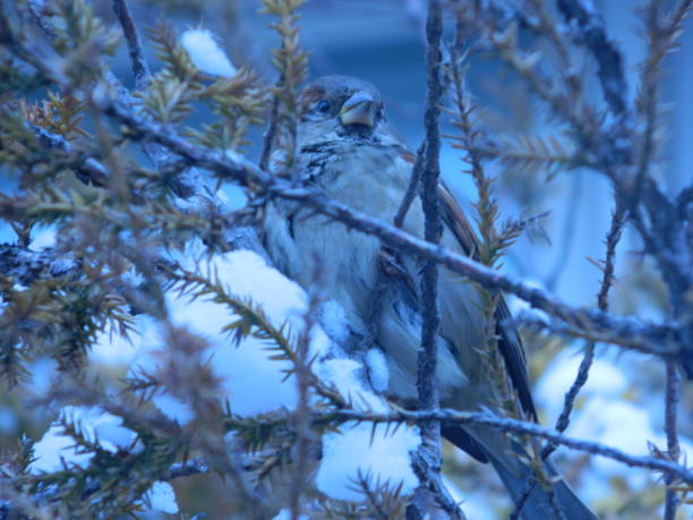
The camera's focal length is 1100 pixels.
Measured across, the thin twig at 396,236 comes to 0.4 centimeters.
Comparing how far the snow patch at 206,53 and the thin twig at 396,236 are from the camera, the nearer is the thin twig.
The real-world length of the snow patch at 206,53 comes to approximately 2.0 centimeters.
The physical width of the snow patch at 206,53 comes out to 1.0 centimeters.
